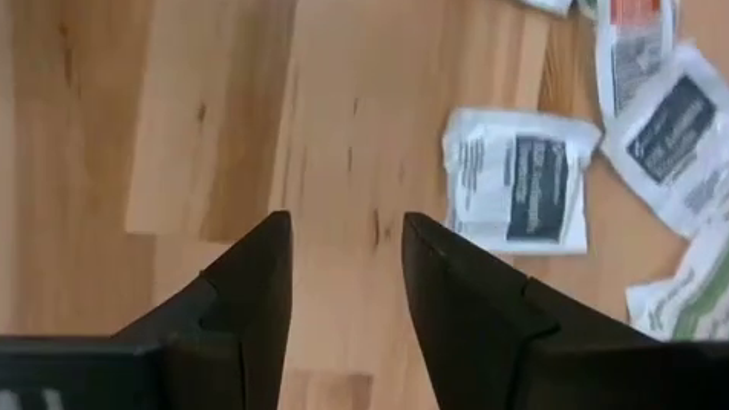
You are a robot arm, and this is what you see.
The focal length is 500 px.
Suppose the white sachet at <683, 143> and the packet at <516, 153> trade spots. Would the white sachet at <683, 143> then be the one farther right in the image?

no

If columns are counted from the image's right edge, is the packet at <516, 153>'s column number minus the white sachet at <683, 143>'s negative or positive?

positive

